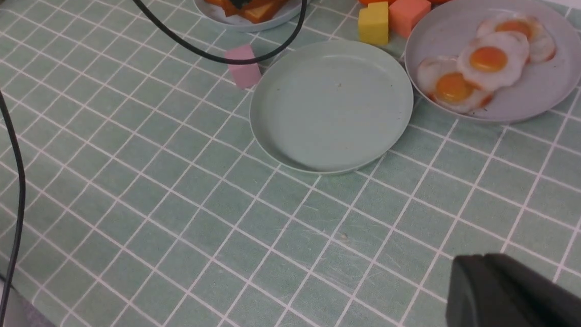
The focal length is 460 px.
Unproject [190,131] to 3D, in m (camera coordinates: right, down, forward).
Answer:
(-0.123, -0.039, 0.567)

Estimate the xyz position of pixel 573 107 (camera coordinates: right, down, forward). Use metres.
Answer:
(0.296, -0.058, 0.481)

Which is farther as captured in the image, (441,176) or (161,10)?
(161,10)

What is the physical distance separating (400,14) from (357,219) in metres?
0.26

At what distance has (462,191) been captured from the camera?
1.501 ft

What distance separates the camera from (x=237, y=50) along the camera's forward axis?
57.0 centimetres

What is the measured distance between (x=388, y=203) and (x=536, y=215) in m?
0.14

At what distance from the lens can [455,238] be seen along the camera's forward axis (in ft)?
1.43

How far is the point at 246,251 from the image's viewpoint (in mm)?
471

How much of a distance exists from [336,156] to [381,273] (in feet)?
0.45

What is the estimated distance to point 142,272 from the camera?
1.583 ft

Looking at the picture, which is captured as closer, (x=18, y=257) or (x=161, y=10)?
(x=18, y=257)

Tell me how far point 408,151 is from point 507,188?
0.338ft

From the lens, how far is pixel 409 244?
0.44m

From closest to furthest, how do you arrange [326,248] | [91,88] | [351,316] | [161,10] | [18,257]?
[351,316] → [326,248] → [18,257] → [91,88] → [161,10]

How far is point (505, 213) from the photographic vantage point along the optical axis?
43.8 cm

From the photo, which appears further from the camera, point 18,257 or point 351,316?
point 18,257

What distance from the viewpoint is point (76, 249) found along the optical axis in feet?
1.69

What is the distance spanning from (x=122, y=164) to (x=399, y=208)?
13.03 inches

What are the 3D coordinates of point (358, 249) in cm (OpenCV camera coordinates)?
(6.7, 8.4, 44.8)

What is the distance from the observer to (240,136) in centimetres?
54.8

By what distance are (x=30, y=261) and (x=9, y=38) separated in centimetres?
40.0

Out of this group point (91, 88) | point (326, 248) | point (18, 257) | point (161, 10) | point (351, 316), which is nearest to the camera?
point (351, 316)
